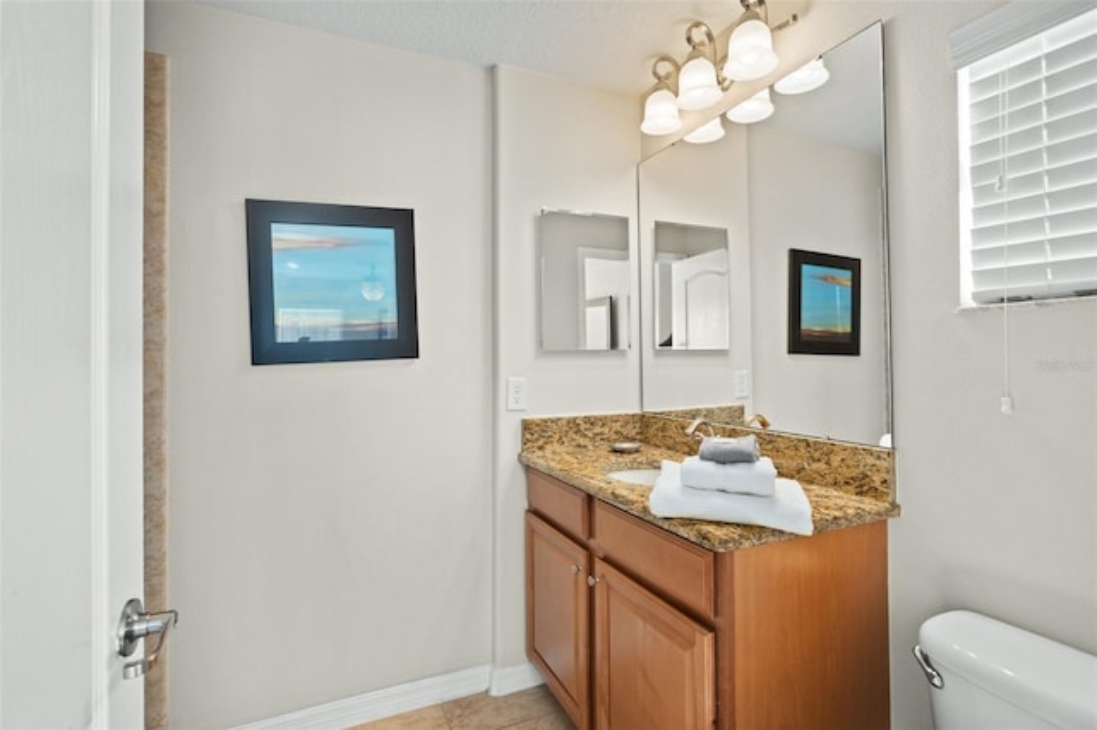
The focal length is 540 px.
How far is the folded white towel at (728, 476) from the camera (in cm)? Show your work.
Edges: (680, 476), (776, 477)
Actual size ≈ 22.3 cm
Size in the image = √((776 − 680)² + (477 − 476)²) = 96 px
Depth = focal length × actual size ÷ size in the image = 540 × 22.3 ÷ 96 = 125.4 cm
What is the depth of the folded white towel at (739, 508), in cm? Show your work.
Edges: (651, 489), (811, 509)
Actual size ≈ 36.2 cm
Size in the image = √((811 − 651)² + (509 − 489)²) = 161 px
Depth = focal length × actual size ÷ size in the image = 540 × 36.2 ÷ 161 = 121.4 cm
